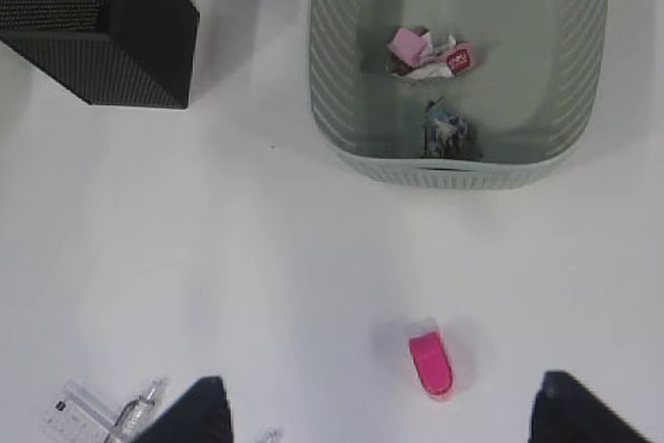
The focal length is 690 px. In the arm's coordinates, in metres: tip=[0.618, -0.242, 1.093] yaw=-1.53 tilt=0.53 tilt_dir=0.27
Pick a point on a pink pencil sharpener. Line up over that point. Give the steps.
Pink pencil sharpener: pixel (432, 364)
Where the gripper would land: (431, 336)
Error right in the picture ~ 0.001 m
Error up in the picture ~ -0.015 m
Picture right, in the arm's axes = (cos(yaw), sin(yaw)) = (cos(-1.53), sin(-1.53)) = (0.041, -0.999)
Picture up, in the arm's axes = (-sin(yaw), cos(yaw)) = (0.999, 0.041)
Move = error right * picture right + error up * picture up = 0.001 * (0.041, -0.999) + (-0.015) * (0.999, 0.041) = (-0.015, -0.002) m
Goal = tip + move = (0.618, -0.242) + (-0.015, -0.002) = (0.603, -0.244) m
Length of the move = sqrt((-0.015)**2 + (-0.002)**2) = 0.015 m
Lined up to begin with (within 0.02 m)? 0.015 < 0.02, so yes
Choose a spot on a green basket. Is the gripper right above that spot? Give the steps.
Green basket: pixel (339, 107)
Where the gripper would land: (431, 336)
Error right in the picture ~ -0.055 m
Error up in the picture ~ 0.140 m
Picture right, in the arm's axes = (cos(yaw), sin(yaw)) = (cos(-1.53), sin(-1.53)) = (0.041, -0.999)
Picture up, in the arm's axes = (-sin(yaw), cos(yaw)) = (0.999, 0.041)
Move = error right * picture right + error up * picture up = -0.055 * (0.041, -0.999) + 0.140 * (0.999, 0.041) = (0.138, 0.061) m
Goal = tip + move = (0.618, -0.242) + (0.138, 0.061) = (0.756, -0.181) m
Length of the move = sqrt(0.138**2 + 0.061**2) = 0.151 m
Lined up (within 0.02 m)? 0.151 >= 0.02, so no
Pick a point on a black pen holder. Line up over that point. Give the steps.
Black pen holder: pixel (92, 16)
Where the gripper would land: (431, 336)
Error right in the picture ~ -0.228 m
Error up in the picture ~ 0.216 m
Picture right, in the arm's axes = (cos(yaw), sin(yaw)) = (cos(-1.53), sin(-1.53)) = (0.041, -0.999)
Picture up, in the arm's axes = (-sin(yaw), cos(yaw)) = (0.999, 0.041)
Move = error right * picture right + error up * picture up = -0.228 * (0.041, -0.999) + 0.216 * (0.999, 0.041) = (0.206, 0.237) m
Goal = tip + move = (0.618, -0.242) + (0.206, 0.237) = (0.824, -0.005) m
Length of the move = sqrt(0.206**2 + 0.237**2) = 0.314 m
Lined up to begin with (within 0.02 m)? 0.314 >= 0.02, so no
